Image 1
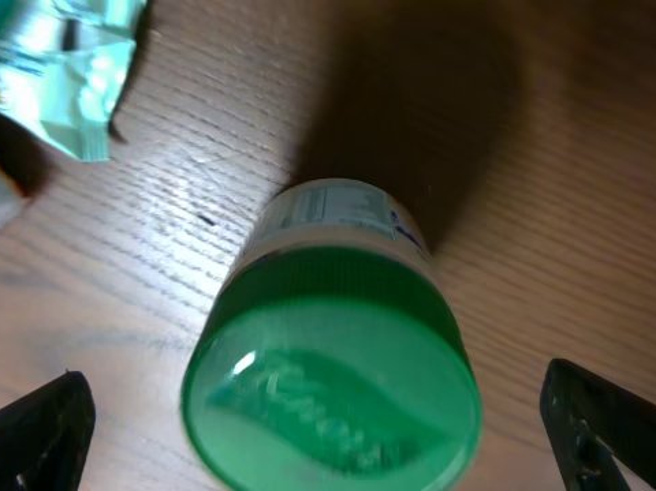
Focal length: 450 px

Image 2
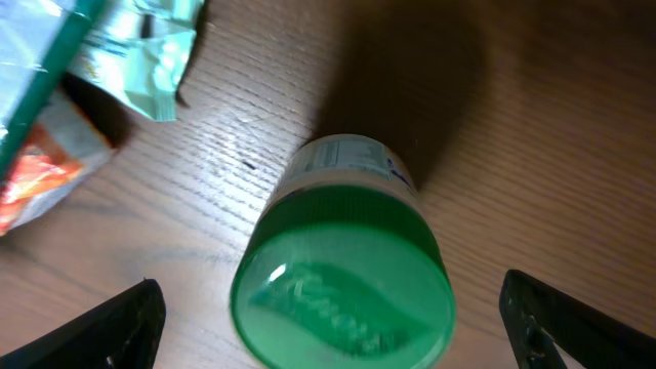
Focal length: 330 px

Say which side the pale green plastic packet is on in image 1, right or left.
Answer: left
